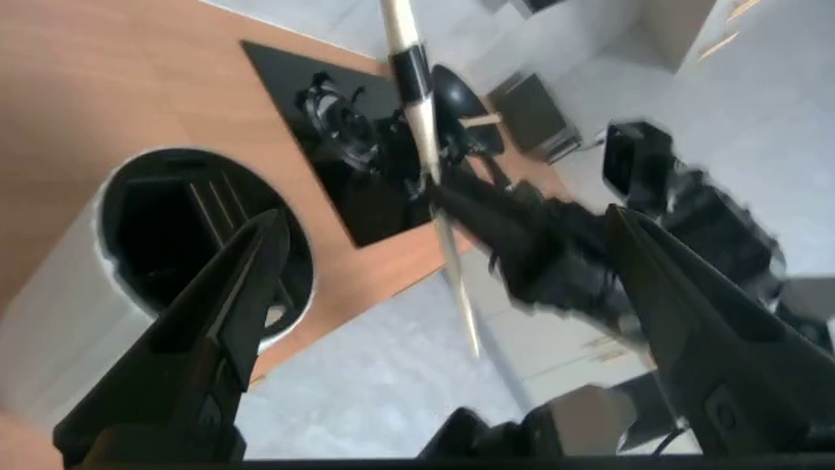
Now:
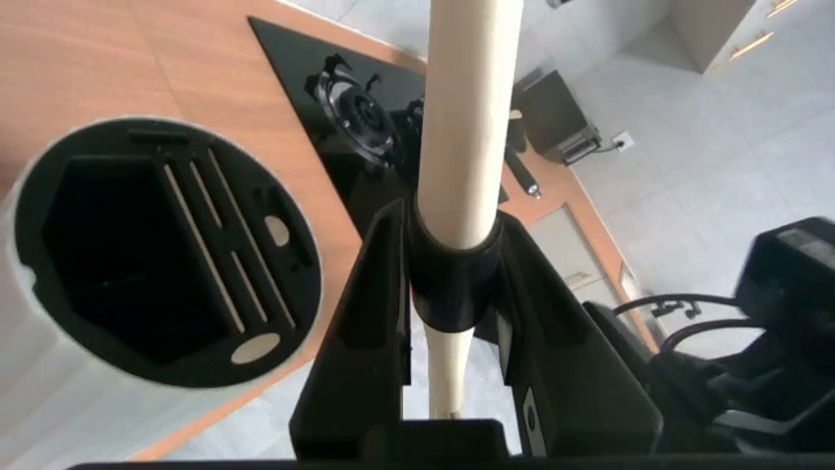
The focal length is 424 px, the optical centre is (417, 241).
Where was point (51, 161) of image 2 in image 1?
[116, 184]
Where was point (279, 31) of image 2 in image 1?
[270, 52]
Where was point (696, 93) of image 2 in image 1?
[670, 91]
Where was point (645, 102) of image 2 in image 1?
[622, 101]
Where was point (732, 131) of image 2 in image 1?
[706, 126]
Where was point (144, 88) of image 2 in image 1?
[152, 111]
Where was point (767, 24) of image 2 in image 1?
[729, 25]
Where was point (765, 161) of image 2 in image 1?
[737, 154]
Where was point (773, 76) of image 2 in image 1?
[741, 73]
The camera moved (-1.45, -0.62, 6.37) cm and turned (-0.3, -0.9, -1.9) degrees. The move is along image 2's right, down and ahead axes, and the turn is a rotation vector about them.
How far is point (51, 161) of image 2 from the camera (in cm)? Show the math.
In image 1: (116, 184)
Lens distortion: too large to triangulate
Estimated depth ≈ 15.8 cm
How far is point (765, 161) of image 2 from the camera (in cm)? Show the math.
In image 1: (737, 154)
Lens distortion: small
Corrected for the turn = (737, 154) rotated by (0.3, 0.9, 1.9) degrees = (751, 162)
Disparity in x = 751 - 765 = -14 px
Pixels from centre = 751 - 417 = 334 px
Depth = (focal length * move right - pixels from centre * move ahead) / disparity = (424 * (-1.45) - 334 * 6.37) / (-14) = (-614.8 - 2127.58) / (-14) = -2742.38 / (-14) = 195.9 cm
